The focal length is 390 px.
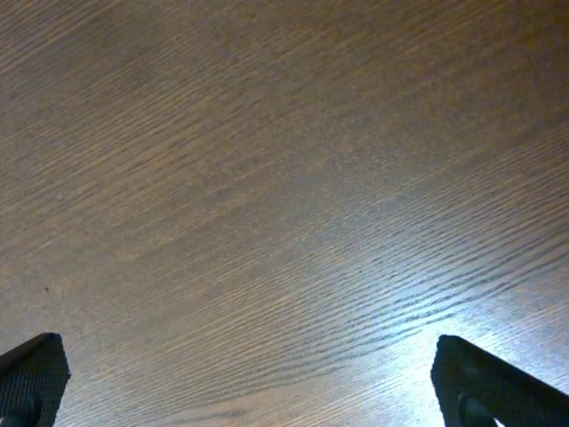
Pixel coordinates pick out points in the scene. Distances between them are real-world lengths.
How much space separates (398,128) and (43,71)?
0.707ft

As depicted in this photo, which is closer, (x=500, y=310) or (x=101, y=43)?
(x=101, y=43)

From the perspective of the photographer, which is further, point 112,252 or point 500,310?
point 500,310

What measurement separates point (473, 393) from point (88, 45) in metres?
0.243

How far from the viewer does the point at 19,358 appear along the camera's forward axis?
0.238ft

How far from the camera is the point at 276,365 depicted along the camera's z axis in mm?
263

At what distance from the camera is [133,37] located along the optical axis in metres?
0.215

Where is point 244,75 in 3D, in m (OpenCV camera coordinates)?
(-0.024, -0.081, 0.225)

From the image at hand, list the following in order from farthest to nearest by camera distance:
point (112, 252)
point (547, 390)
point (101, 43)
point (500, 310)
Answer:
point (500, 310) > point (112, 252) > point (101, 43) > point (547, 390)

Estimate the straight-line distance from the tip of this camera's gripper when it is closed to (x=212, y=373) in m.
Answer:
0.186

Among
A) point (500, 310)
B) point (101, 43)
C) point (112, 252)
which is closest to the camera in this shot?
point (101, 43)

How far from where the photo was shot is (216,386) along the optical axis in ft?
0.859

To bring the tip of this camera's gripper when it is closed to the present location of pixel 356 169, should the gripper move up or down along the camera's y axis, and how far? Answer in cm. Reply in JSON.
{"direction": "up", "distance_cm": 6.2}

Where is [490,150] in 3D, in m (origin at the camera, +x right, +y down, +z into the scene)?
(0.124, -0.039, 0.246)

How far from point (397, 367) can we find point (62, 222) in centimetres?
24.2

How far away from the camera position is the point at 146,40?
216 millimetres

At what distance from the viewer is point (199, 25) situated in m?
0.217

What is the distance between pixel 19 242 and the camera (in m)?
0.232

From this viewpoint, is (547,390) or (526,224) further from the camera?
(526,224)

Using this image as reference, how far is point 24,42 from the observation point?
0.688 feet

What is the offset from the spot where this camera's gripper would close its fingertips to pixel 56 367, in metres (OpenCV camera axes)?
(-0.044, 0.002, -0.008)

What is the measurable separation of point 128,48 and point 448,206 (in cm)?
21.7

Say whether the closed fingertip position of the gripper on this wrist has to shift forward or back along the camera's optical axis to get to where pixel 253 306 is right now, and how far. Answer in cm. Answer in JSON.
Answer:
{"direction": "forward", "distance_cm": 15.9}

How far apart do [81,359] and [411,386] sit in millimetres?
228

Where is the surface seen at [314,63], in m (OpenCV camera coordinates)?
(0.017, -0.088, 0.227)

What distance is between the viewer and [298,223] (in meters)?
0.245

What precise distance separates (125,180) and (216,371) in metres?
0.142
